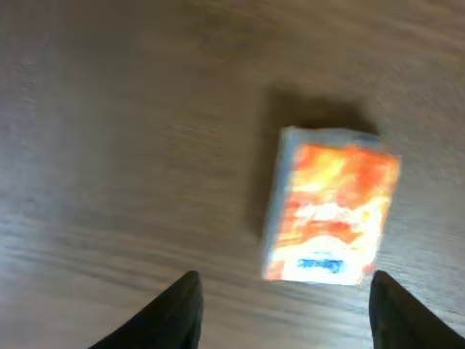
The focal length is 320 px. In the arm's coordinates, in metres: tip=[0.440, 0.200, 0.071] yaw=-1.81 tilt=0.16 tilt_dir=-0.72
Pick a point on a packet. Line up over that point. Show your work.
Packet: at (338, 171)
Where the gripper would land: (270, 195)
Offset right in the picture ≈ 0.029 m
Offset up in the picture ≈ 0.022 m
Picture right, in the arm's axes = (cos(yaw), sin(yaw)) = (cos(-1.81), sin(-1.81)) = (-0.237, -0.972)
Picture up, in the arm's axes = (-sin(yaw), cos(yaw)) = (0.972, -0.237)
Move = offset right × picture right + offset up × picture up = 0.029 × (-0.237, -0.972) + 0.022 × (0.972, -0.237) = (0.015, -0.033) m
Goal = tip + move = (0.440, 0.200) + (0.015, -0.033) = (0.455, 0.167) m
Length of the move = √(0.015² + (-0.033)²) = 0.036 m
Lined up already (within 0.02 m)? 0.036 ≥ 0.02, so no
